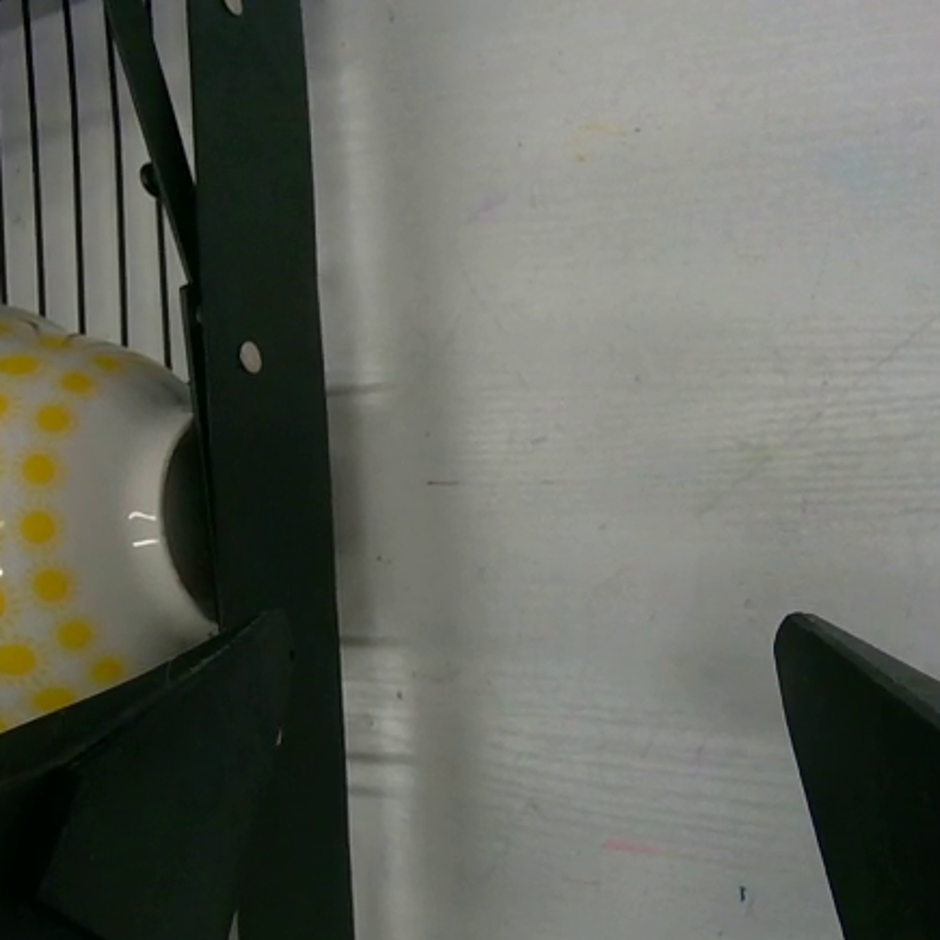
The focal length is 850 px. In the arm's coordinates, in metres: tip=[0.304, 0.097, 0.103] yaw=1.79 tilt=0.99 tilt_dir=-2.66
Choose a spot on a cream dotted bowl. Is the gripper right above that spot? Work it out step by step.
Cream dotted bowl: at (16, 454)
Spot straight below the gripper: (656, 615)
Error right in the picture ~ -0.107 m
Error up in the picture ~ 0.035 m
Picture right, in the arm's axes = (cos(yaw), sin(yaw)) = (cos(1.79), sin(1.79)) = (-0.217, 0.976)
Picture up, in the arm's axes = (-sin(yaw), cos(yaw)) = (-0.976, -0.217)
Move = error right * picture right + error up * picture up = -0.107 * (-0.217, 0.976) + 0.035 * (-0.976, -0.217) = (-0.011, -0.112) m
Goal = tip + move = (0.304, 0.097) + (-0.011, -0.112) = (0.293, -0.015) m
Distance to move = sqrt((-0.011)**2 + (-0.112)**2) = 0.113 m
Lined up (within 0.02 m)? 0.113 >= 0.02, so no
